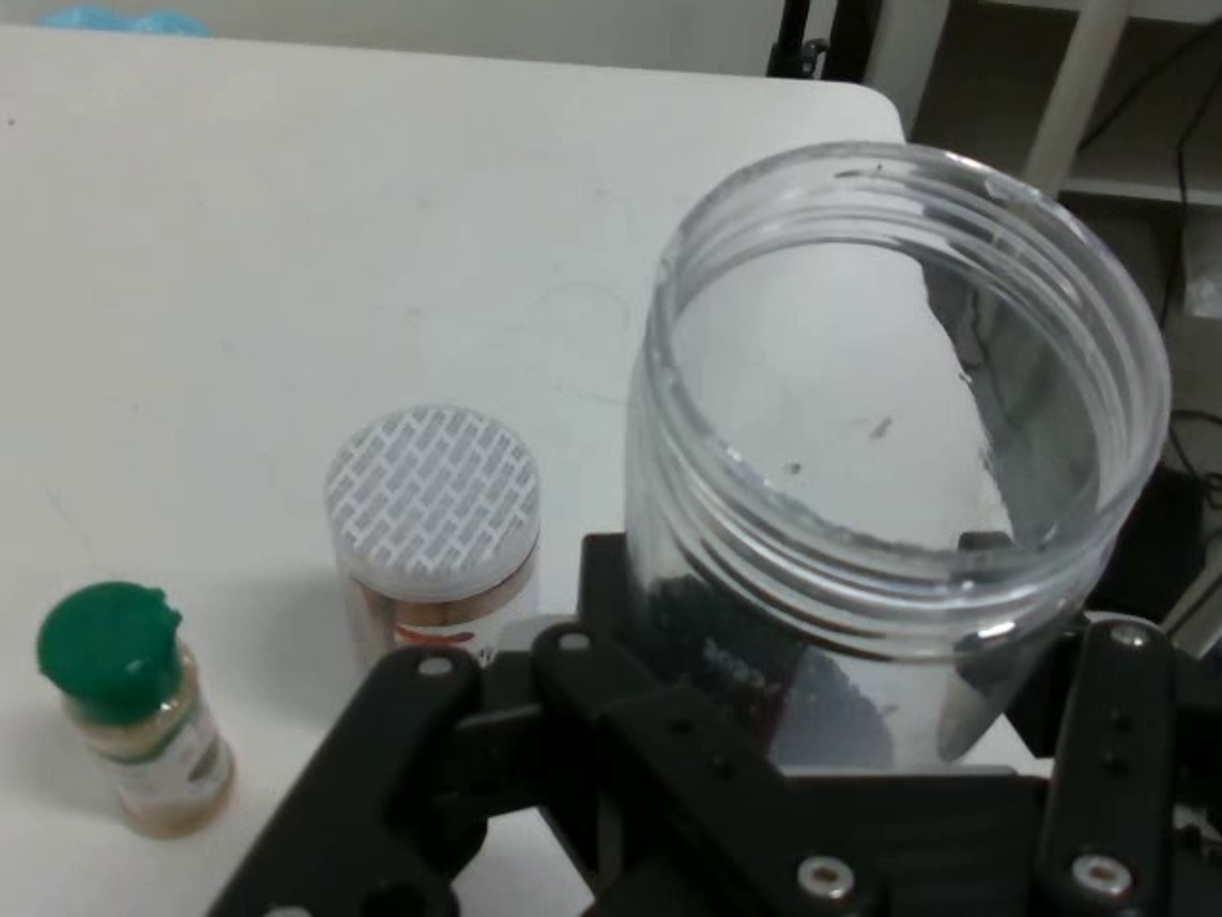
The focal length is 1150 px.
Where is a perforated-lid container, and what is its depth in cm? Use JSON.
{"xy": [434, 486], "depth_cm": 34.7}
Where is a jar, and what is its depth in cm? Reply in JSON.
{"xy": [117, 660], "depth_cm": 32.0}
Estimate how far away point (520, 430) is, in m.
0.516
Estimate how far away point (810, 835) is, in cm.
9.8
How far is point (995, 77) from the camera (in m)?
1.323
